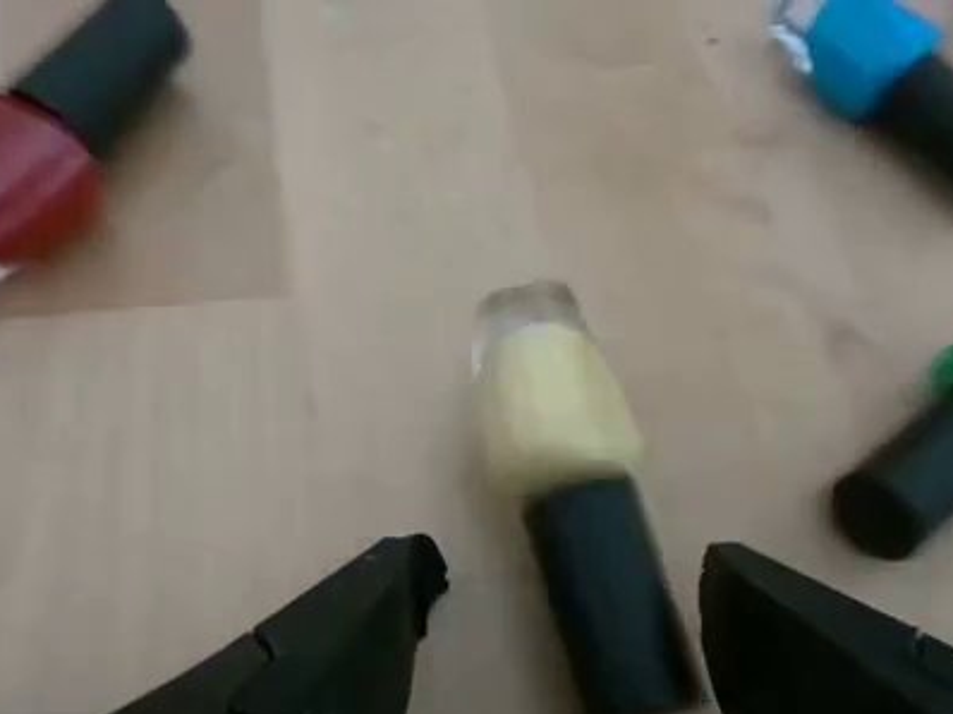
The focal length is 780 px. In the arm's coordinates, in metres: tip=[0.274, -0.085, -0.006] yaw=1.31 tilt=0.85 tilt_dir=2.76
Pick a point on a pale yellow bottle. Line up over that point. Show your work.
Pale yellow bottle: at (549, 408)
Going straight down, the gripper lands at: (550, 570)
Offset right in the picture: about -0.002 m
Offset up in the picture: about 0.020 m
Picture right, in the arm's axes = (cos(yaw), sin(yaw)) = (cos(1.31), sin(1.31)) = (0.258, 0.966)
Picture up, in the arm's axes = (-sin(yaw), cos(yaw)) = (-0.966, 0.258)
Move = offset right * picture right + offset up * picture up = -0.002 * (0.258, 0.966) + 0.020 * (-0.966, 0.258) = (-0.020, 0.003) m
Target = tip + move = (0.274, -0.085) + (-0.020, 0.003) = (0.254, -0.082) m
Length of the move = sqrt((-0.020)^2 + 0.003^2) = 0.02022 m
Lined up before the move (within 0.02 m)? 0.02022 >= 0.02, so no
